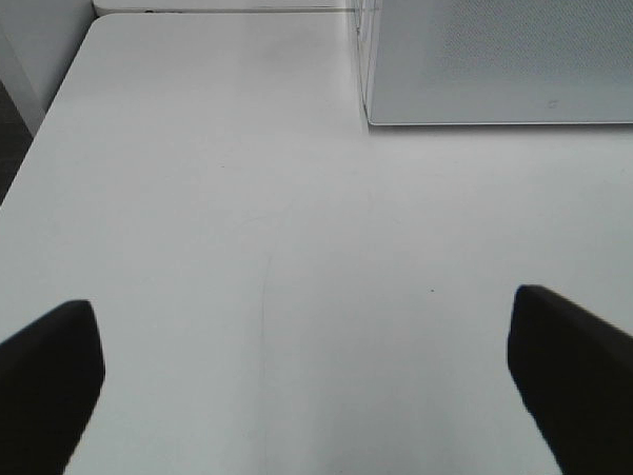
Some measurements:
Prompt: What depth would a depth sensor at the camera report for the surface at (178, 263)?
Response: I'd estimate 17.2 inches.

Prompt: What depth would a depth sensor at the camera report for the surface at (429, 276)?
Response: I'd estimate 17.0 inches.

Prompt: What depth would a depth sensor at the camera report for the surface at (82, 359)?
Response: I'd estimate 4.4 inches.

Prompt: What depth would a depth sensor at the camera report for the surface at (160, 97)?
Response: I'd estimate 22.6 inches.

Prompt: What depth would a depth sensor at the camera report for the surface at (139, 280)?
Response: I'd estimate 16.8 inches.

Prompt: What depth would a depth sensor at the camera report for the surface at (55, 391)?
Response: I'd estimate 4.0 inches.

